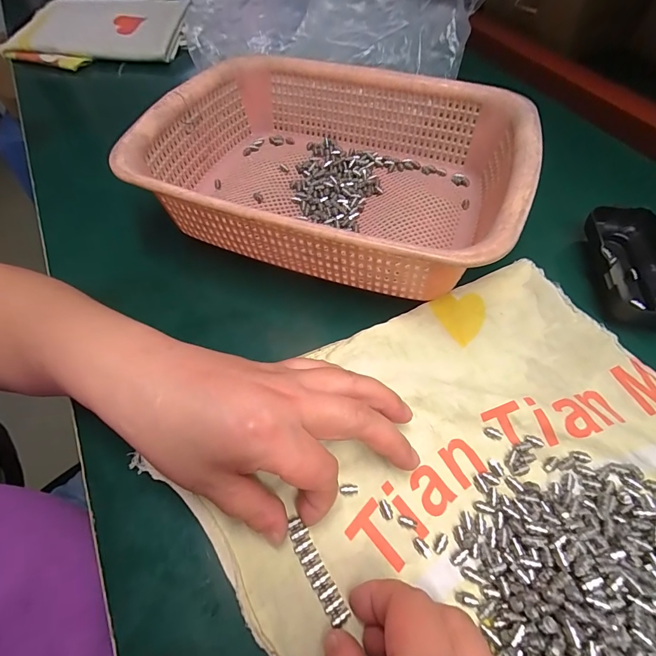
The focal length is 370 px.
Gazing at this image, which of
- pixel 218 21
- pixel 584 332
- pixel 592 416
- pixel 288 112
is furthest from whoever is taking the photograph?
pixel 218 21

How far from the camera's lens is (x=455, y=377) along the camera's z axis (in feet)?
0.82

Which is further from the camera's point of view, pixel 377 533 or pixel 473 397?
pixel 473 397

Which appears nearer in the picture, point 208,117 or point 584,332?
point 584,332

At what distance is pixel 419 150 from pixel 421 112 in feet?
0.11

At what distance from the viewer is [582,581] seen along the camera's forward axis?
173mm

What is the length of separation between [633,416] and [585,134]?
0.41m

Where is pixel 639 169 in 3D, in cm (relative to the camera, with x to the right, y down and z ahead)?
(37.5, -19.1, 44.2)

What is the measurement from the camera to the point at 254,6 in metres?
0.52

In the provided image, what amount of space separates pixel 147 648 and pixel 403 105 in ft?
1.40

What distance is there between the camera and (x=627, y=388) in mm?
244

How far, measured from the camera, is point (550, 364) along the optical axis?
0.25 meters

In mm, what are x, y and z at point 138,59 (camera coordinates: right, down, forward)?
(-272, -386, 526)

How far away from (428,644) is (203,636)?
0.378 ft

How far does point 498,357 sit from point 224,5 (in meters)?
0.56

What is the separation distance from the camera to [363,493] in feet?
0.69

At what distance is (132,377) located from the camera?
17.4 centimetres

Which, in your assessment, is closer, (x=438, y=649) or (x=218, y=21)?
(x=438, y=649)

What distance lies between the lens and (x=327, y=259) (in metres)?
0.25

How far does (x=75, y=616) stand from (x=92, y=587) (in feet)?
0.04

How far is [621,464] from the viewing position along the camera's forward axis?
0.702 ft

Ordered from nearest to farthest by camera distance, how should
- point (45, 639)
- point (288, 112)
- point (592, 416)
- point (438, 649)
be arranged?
point (438, 649)
point (45, 639)
point (592, 416)
point (288, 112)

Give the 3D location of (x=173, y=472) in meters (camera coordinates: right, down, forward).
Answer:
(-0.072, 0.068, 0.171)
